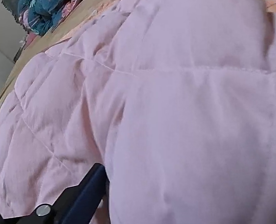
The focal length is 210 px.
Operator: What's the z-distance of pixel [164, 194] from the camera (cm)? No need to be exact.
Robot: roughly 6 centimeters
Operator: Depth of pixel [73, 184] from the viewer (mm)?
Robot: roughly 116 millimeters
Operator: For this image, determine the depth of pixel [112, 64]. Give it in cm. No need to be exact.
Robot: roughly 14 centimeters
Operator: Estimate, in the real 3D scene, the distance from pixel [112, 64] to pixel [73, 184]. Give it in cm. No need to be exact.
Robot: roughly 8 centimeters
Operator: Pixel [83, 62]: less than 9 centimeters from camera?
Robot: no
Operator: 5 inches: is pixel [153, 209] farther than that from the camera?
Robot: no
